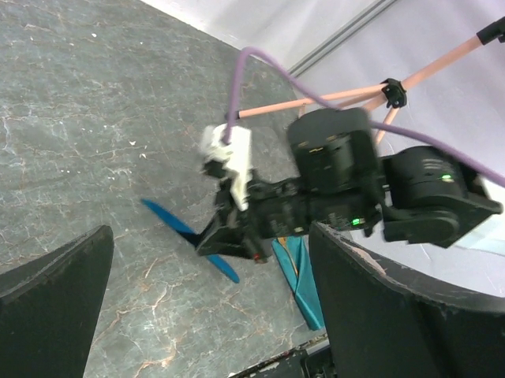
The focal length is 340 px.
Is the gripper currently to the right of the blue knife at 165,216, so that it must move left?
yes

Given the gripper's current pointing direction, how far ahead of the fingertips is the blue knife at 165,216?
approximately 8.1 in

